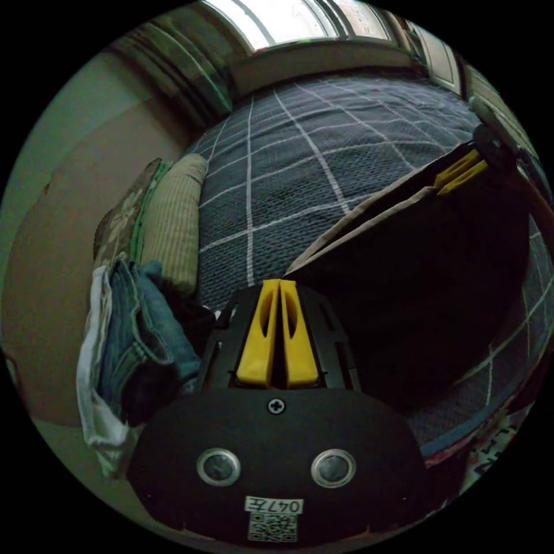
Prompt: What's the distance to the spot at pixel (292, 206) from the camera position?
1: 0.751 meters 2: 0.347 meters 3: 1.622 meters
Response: 2

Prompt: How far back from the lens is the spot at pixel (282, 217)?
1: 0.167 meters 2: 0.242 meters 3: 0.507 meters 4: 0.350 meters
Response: 4

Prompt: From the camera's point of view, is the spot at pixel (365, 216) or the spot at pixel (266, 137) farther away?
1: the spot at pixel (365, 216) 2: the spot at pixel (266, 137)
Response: 2

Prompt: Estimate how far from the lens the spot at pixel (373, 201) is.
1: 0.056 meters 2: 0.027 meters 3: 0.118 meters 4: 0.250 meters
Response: 4

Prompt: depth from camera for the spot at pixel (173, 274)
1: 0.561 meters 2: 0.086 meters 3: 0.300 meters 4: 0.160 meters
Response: 3

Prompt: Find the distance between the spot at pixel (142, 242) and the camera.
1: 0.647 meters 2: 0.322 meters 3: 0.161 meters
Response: 2

